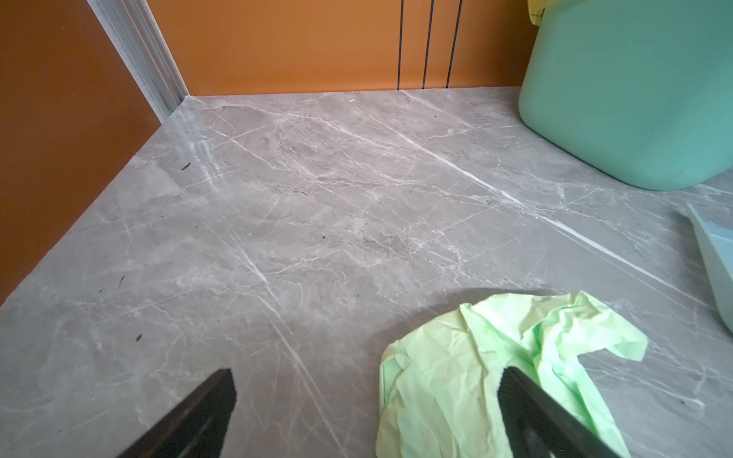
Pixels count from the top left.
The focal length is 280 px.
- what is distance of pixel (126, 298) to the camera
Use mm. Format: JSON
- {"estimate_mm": 197}
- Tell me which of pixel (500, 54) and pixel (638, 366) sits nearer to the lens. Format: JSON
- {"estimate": "pixel (638, 366)"}
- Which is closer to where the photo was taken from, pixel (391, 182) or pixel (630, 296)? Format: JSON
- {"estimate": "pixel (630, 296)"}
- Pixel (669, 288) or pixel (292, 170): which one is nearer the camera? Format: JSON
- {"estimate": "pixel (669, 288)"}
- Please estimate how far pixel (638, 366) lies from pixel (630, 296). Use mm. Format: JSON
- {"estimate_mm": 45}
